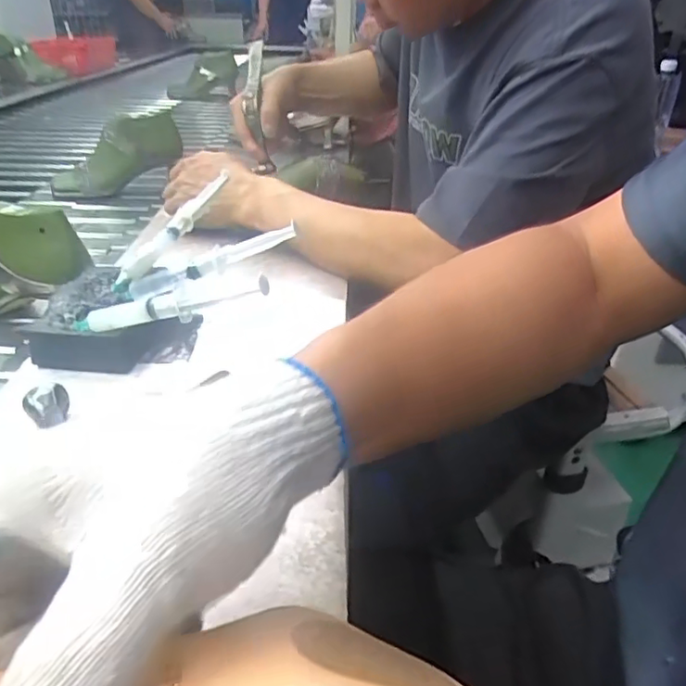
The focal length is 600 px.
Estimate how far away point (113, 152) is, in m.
0.99
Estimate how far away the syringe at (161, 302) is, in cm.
43.7
